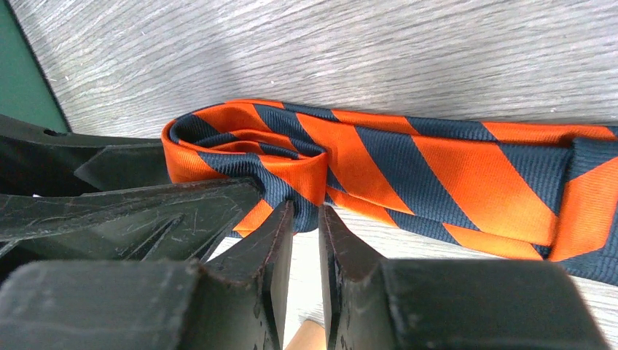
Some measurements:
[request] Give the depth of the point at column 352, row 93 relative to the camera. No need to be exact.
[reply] Estimated at 135 millimetres.
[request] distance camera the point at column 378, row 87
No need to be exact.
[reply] About 128 millimetres.
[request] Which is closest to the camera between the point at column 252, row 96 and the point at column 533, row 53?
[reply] That's the point at column 533, row 53.
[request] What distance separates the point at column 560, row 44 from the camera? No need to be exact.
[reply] About 93 millimetres.
